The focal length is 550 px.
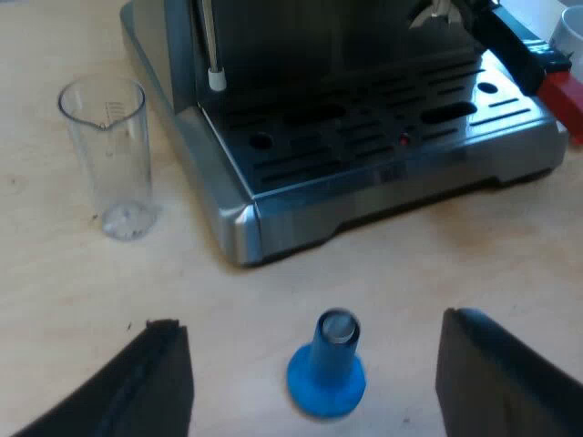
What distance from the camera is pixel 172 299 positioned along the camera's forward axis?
39.2 centimetres

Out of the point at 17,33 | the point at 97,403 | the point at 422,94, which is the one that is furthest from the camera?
the point at 17,33

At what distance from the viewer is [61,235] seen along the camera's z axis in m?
0.420

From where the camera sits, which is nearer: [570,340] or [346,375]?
[346,375]

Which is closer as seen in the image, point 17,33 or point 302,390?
point 302,390

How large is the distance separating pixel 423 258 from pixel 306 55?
192 millimetres

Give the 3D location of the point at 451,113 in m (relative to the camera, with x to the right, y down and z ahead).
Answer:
(0.132, -0.104, 0.483)

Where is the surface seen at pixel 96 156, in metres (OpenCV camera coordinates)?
(-0.129, -0.048, 0.353)

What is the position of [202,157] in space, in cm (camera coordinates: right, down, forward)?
(-7.2, -5.6, 41.3)

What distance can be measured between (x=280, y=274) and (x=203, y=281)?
5.7 cm

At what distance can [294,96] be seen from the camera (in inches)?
18.45

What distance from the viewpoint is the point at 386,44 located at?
1.604 ft

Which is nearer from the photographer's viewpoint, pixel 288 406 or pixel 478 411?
pixel 478 411

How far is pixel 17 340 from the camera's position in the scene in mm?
361

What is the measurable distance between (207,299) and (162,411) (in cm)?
29.9

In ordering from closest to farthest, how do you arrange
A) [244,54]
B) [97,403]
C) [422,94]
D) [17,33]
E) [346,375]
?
[97,403], [346,375], [244,54], [422,94], [17,33]

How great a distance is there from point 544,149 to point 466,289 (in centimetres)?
15.3

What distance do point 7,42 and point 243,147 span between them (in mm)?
335

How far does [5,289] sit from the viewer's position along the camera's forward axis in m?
0.385

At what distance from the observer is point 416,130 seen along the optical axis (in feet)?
1.488

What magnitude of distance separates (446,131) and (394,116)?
0.145 ft

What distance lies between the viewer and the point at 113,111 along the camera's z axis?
0.384 meters

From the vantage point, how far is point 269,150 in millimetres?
420
